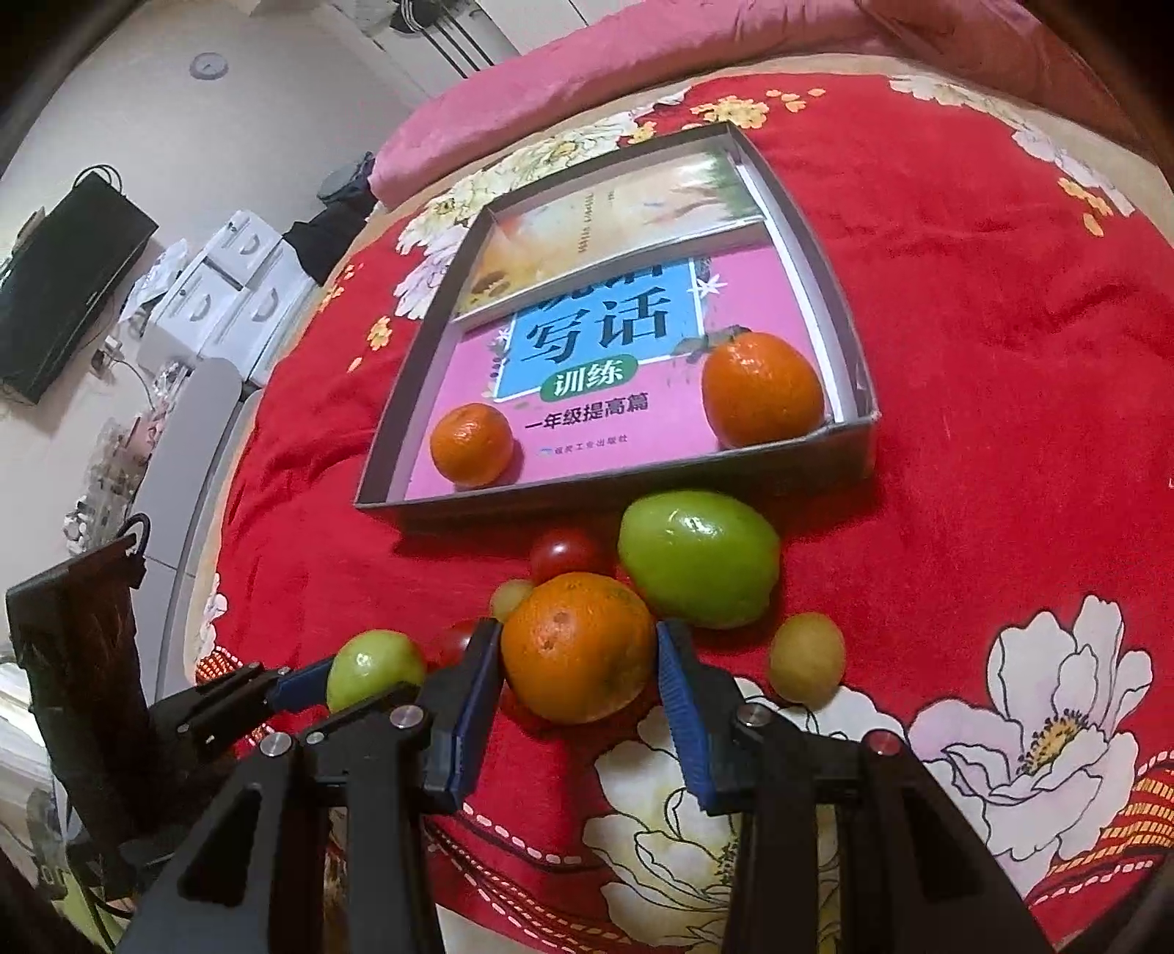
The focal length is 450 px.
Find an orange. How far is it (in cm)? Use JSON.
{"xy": [580, 641], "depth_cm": 10.2}
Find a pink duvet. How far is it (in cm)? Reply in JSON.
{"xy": [425, 147], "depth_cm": 55.6}
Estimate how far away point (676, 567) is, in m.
0.13
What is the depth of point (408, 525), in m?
0.21
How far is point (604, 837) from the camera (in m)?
0.13
